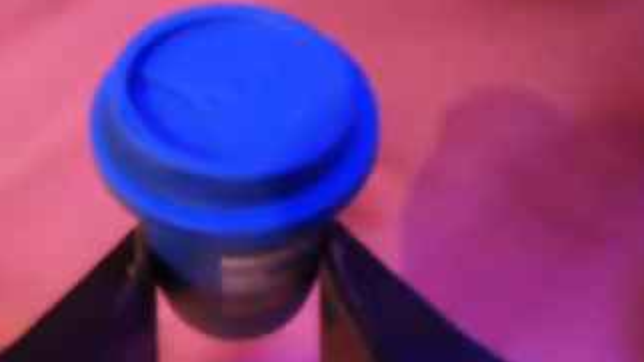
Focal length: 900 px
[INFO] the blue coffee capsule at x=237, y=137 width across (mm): 32
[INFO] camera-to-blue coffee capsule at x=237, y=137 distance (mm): 106
